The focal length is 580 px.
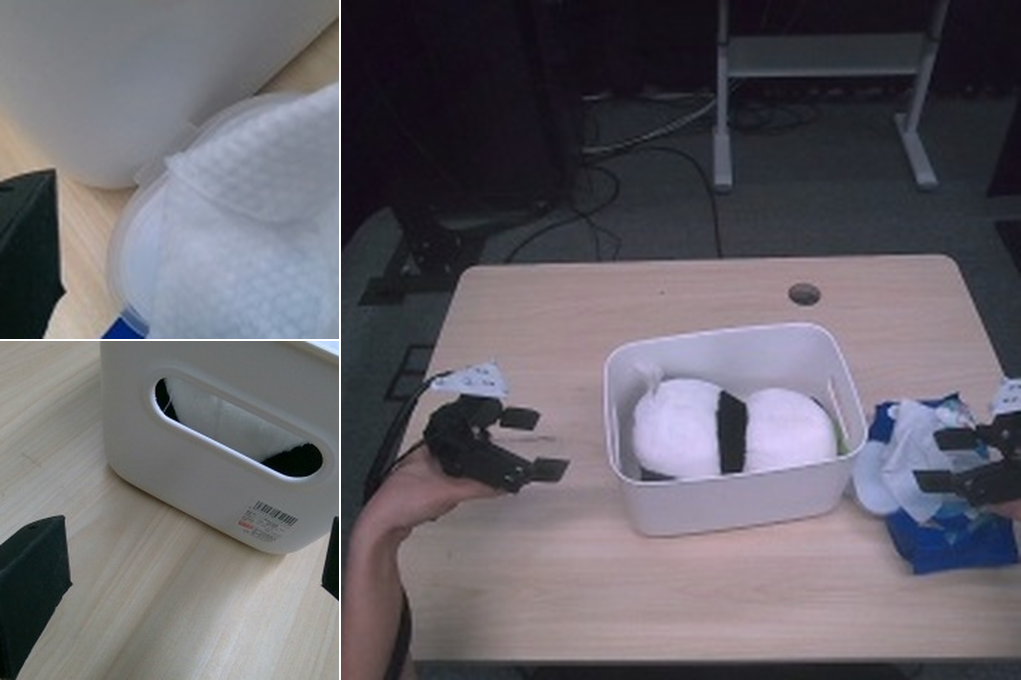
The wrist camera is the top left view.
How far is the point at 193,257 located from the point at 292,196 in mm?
30

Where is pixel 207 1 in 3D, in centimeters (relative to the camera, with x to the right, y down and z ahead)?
(1.1, -5.0, 17.3)

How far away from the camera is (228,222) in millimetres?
150

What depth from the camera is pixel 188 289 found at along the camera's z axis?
148 millimetres

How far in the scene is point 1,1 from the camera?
14.0 cm

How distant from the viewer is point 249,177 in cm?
14.2

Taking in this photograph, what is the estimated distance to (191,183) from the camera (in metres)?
0.151

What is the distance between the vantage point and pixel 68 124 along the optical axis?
0.185m

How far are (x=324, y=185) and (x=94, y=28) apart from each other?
7.2 cm

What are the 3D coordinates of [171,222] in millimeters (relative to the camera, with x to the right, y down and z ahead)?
(1, 14, 155)

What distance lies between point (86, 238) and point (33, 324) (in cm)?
13.6

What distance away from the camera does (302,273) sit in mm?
142

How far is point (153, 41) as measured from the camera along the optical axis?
0.554 feet

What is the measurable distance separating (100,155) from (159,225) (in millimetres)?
46

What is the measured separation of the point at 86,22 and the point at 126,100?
3.4 cm

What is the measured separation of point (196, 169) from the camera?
5.82 inches

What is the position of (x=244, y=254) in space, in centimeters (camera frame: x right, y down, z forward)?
(1.9, 2.2, 14.7)
